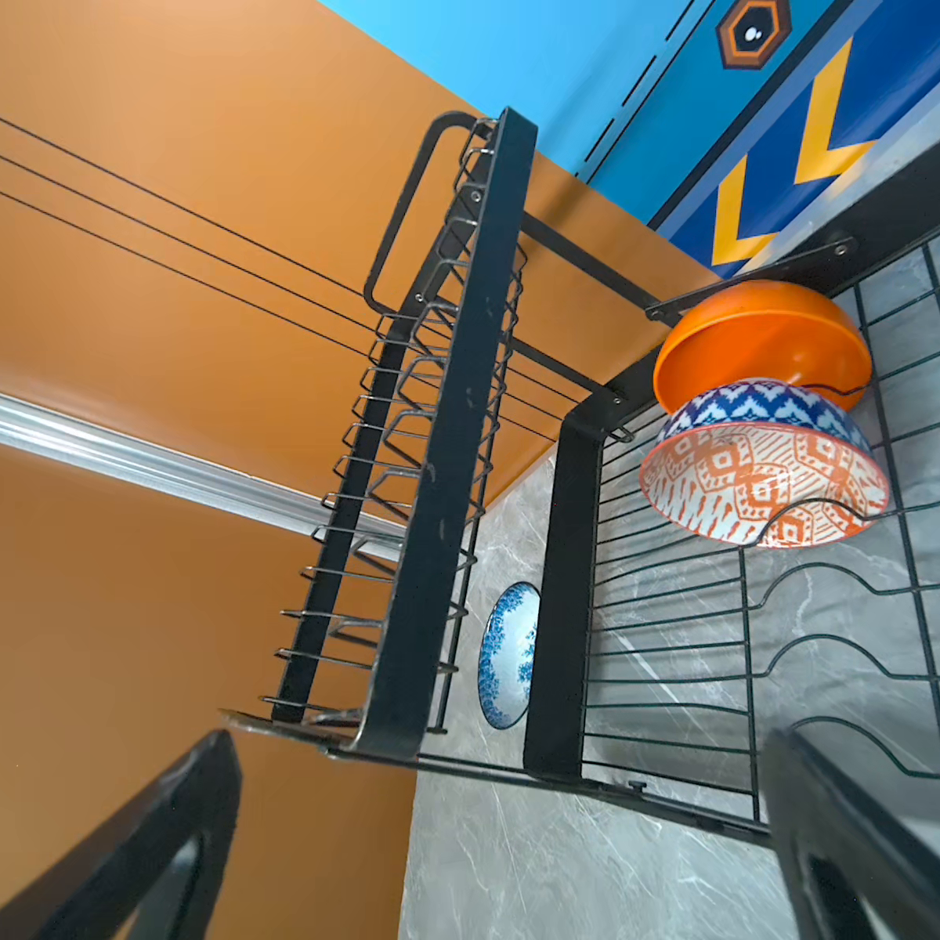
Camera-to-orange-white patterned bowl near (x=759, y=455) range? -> 31.9cm
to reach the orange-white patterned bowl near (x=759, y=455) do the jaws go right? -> yep
